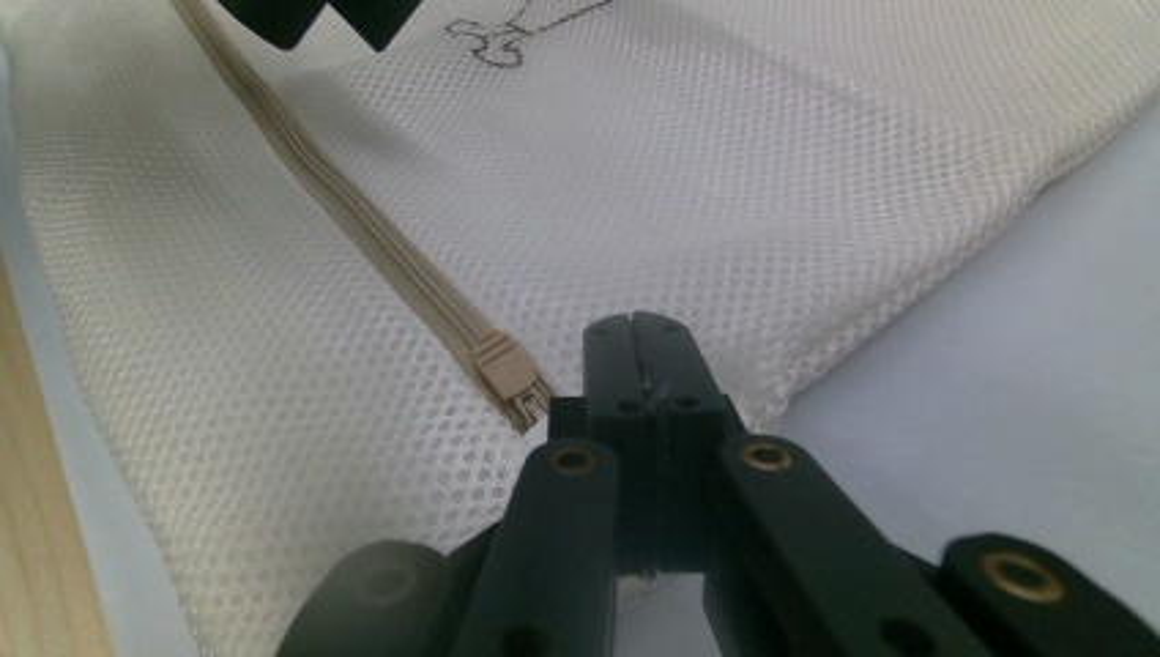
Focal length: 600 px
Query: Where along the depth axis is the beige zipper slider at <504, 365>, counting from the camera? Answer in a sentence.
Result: It's about 12.5 cm away.
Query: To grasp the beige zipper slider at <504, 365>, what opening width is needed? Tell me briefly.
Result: Best guess: 1.0 cm.
